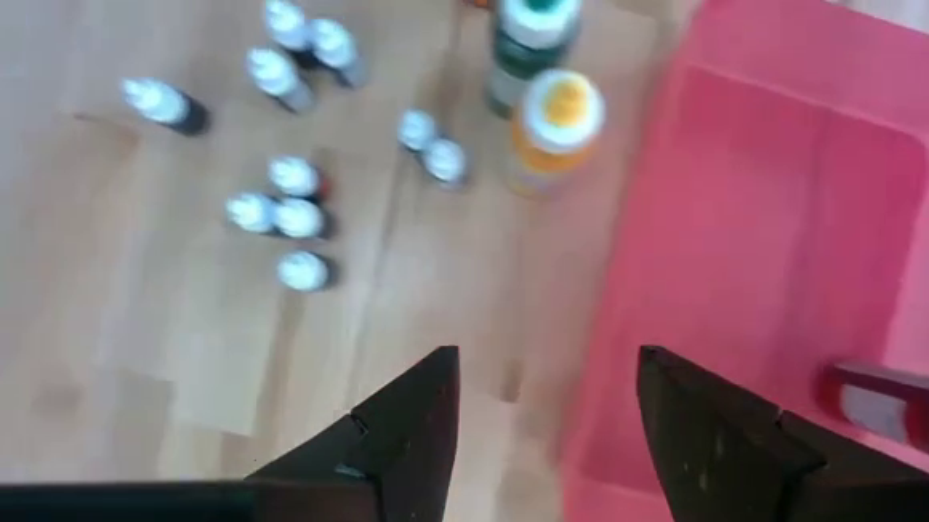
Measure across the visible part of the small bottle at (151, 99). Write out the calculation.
Physical size ≈ 4.5 cm
Edges: (121, 84), (207, 127)
Size in the image = √((207 - 121)² + (127 - 84)²) = 96 px
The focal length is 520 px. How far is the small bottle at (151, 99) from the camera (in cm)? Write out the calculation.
Distance from the camera = focal length × physical size / size in the image = 520 × 4.5 / 96 = 24.4 cm
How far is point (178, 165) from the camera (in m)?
0.27
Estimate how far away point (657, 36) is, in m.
0.28
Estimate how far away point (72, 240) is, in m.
0.26
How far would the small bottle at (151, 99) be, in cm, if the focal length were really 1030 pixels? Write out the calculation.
Distance from the camera = focal length × physical size / size in the image = 1030 × 4.5 / 96 = 48.3 cm
